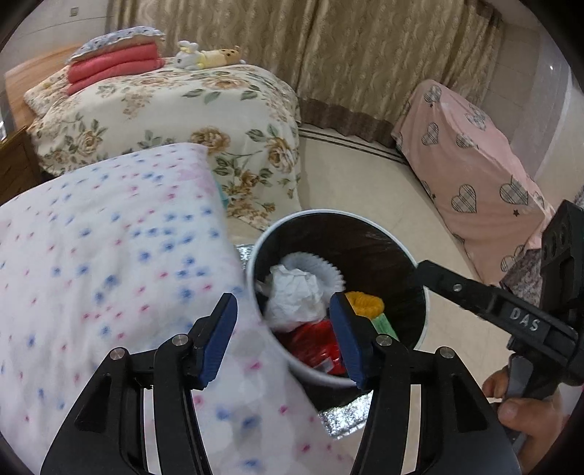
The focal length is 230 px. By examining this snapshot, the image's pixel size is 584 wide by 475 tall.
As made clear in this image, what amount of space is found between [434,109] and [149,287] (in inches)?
75.81

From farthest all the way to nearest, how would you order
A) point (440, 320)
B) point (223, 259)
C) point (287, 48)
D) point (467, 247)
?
1. point (287, 48)
2. point (467, 247)
3. point (440, 320)
4. point (223, 259)

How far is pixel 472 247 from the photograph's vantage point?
100.0 centimetres

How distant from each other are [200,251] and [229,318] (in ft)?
0.305

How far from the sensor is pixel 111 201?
0.201 meters

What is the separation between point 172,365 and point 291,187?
0.778m

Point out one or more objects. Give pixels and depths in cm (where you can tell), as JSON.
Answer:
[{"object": "yellow net", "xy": [365, 303]}, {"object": "red wrapper", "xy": [314, 344], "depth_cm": 19.2}, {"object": "green carton", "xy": [381, 323], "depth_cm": 20.1}, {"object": "crumpled white paper", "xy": [295, 296], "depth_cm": 22.6}, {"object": "black liner", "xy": [363, 226], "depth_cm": 27.6}, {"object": "pink heart-print cover", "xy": [474, 153]}]

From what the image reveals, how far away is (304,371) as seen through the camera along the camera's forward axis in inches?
5.84

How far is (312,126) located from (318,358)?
6.382 feet

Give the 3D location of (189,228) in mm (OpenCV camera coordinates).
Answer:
(-84, -11, 196)

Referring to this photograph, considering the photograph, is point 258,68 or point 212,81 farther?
point 258,68

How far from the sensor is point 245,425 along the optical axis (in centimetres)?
10.2

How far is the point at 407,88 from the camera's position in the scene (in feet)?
4.578

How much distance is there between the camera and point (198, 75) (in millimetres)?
709

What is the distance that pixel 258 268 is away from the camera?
219mm

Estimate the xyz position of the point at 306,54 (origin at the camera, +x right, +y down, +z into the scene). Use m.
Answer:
(0.197, -1.423, 1.286)

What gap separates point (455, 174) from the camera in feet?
3.509

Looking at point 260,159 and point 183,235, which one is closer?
point 183,235
